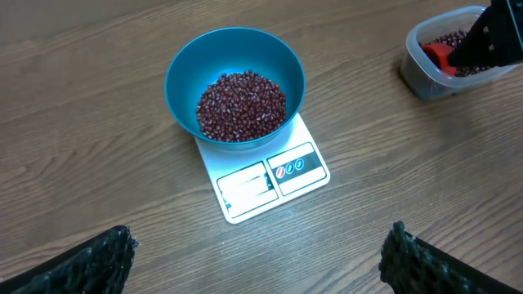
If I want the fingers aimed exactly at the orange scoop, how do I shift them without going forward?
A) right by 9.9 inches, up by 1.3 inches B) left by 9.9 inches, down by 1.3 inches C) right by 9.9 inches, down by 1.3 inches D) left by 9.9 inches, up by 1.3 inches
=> A) right by 9.9 inches, up by 1.3 inches
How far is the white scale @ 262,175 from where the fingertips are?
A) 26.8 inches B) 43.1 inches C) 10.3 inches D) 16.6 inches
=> C) 10.3 inches
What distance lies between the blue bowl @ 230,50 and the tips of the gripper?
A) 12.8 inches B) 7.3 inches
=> A) 12.8 inches
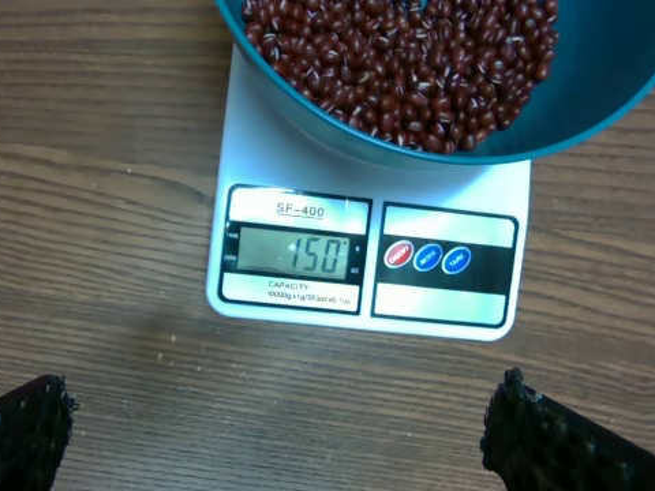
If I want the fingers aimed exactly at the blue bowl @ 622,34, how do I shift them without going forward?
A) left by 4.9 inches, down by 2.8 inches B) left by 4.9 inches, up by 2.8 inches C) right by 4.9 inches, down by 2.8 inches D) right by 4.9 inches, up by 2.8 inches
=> D) right by 4.9 inches, up by 2.8 inches
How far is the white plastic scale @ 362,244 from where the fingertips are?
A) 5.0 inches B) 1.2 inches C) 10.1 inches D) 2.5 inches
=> A) 5.0 inches
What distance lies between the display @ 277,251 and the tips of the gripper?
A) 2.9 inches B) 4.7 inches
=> B) 4.7 inches
